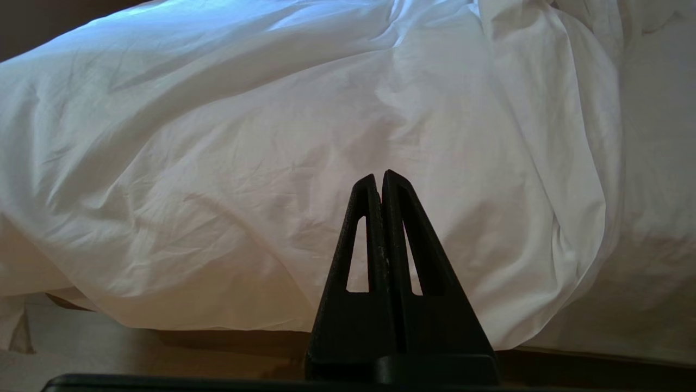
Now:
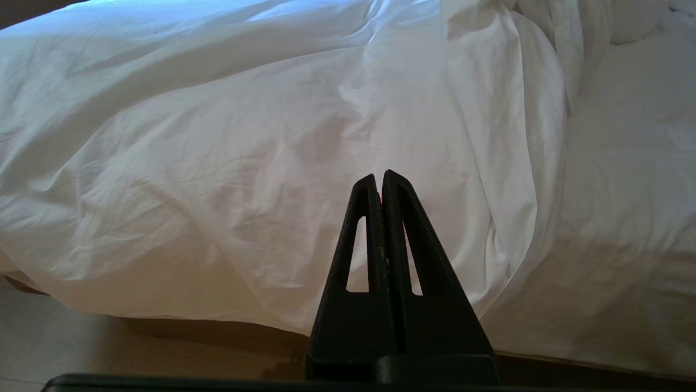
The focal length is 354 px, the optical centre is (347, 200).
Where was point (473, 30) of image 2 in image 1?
[518, 28]
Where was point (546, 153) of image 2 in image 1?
[606, 149]
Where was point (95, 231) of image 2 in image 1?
[151, 246]
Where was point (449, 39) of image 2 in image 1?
[494, 39]
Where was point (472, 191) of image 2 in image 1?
[533, 191]
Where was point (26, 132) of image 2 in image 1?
[76, 150]
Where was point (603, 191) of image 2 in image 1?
[653, 184]
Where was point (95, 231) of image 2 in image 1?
[150, 246]
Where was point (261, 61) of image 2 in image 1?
[295, 68]
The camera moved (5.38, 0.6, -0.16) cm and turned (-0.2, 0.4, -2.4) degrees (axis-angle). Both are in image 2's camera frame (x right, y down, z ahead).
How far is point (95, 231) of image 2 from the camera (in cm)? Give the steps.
Same point in image 1: (151, 246)
Lens distortion: small
Corrected for the turn = (151, 246) rotated by (0.2, -0.4, 2.4) degrees = (146, 237)
Parallax in x = 146 - 95 = 51 px
Pixels from centre = 146 - 347 = -201 px
Depth = (focal length · move right - pixels from centre · move ahead) / parallax = (354 · 5.38 - (-201) · (-0.16)) / 51 = (1904.52 - 32.16) / 51 = 1872.36 / 51 = 36.7 cm
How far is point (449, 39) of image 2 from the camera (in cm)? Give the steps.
Same point in image 1: (494, 39)
Lens distortion: small
Corrected for the turn = (494, 39) rotated by (0.2, -0.4, 2.4) degrees = (498, 44)
Parallax in x = 498 - 449 = 49 px
Pixels from centre = 498 - 347 = 151 px
Depth = (focal length · move right - pixels from centre · move ahead) / parallax = (354 · 5.38 - 151 · (-0.16)) / 49 = (1904.52 - (-24.16)) / 49 = 1928.68 / 49 = 39.4 cm
